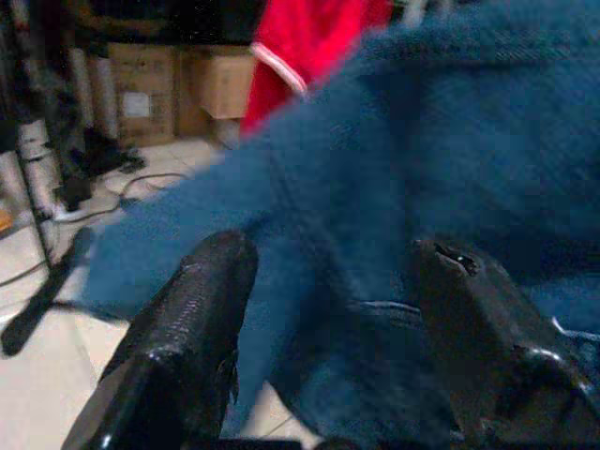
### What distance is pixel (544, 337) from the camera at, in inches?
Roughly 2.4 in

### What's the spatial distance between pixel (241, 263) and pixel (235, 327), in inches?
Roughly 0.6 in

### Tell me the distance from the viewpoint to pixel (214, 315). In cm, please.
Roughly 6.7 cm

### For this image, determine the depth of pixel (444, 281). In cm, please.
Roughly 8.2 cm

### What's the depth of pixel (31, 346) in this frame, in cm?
Roughly 80.1 cm

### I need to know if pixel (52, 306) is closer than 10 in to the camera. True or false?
False

